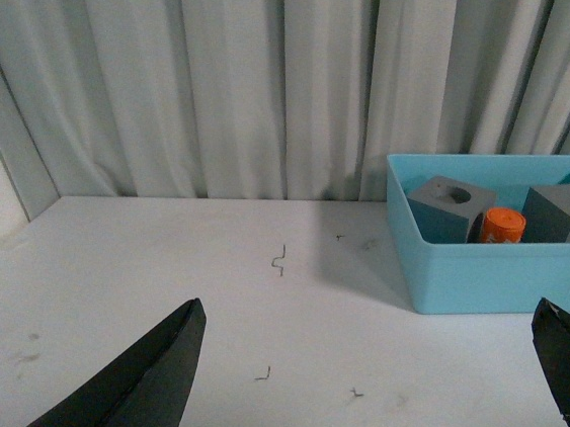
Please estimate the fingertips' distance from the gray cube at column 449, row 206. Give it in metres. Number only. 0.425
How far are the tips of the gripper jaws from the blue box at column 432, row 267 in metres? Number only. 0.334
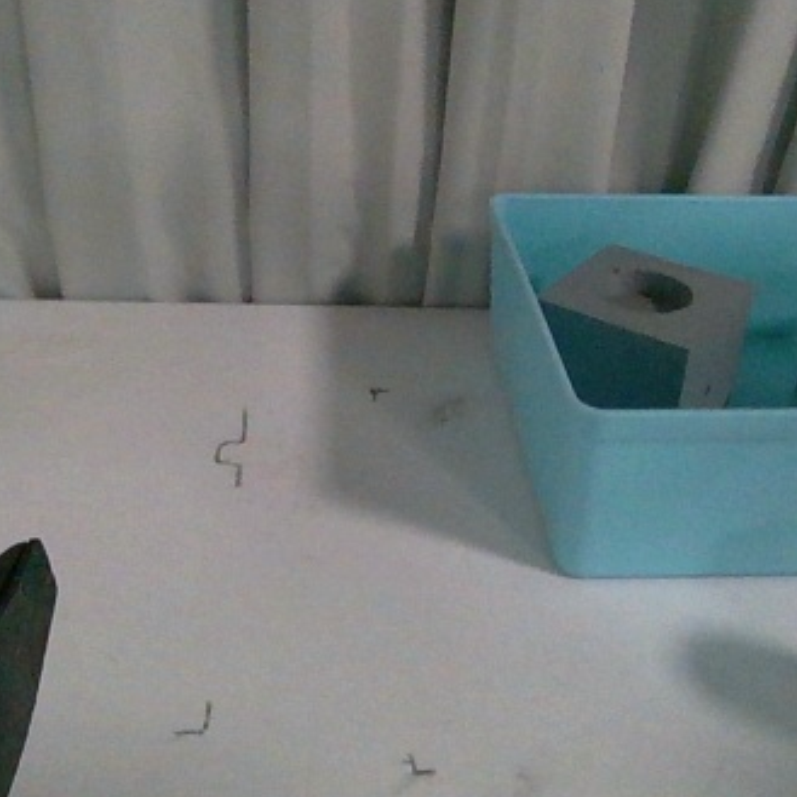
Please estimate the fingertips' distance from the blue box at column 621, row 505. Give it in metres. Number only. 0.353
